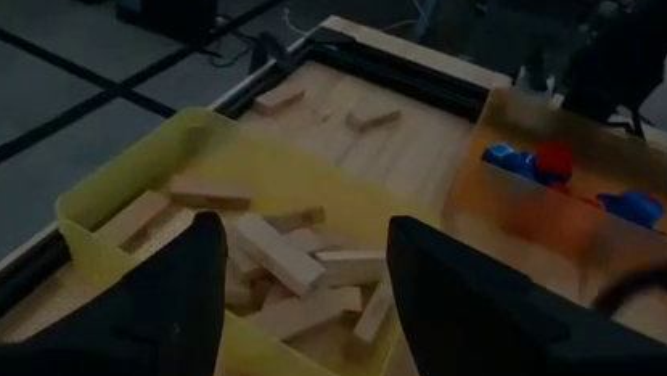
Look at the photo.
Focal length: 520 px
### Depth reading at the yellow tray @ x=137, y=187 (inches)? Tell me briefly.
The camera is 17.6 in from the yellow tray @ x=137, y=187.

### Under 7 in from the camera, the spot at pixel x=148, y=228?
No.

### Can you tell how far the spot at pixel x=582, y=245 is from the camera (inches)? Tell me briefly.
The camera is 21.1 in from the spot at pixel x=582, y=245.

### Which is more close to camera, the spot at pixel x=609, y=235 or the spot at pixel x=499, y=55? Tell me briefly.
Closer: the spot at pixel x=609, y=235

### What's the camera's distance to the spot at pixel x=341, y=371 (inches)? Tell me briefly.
The spot at pixel x=341, y=371 sits about 15.1 in away.

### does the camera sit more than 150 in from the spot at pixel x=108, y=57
No.

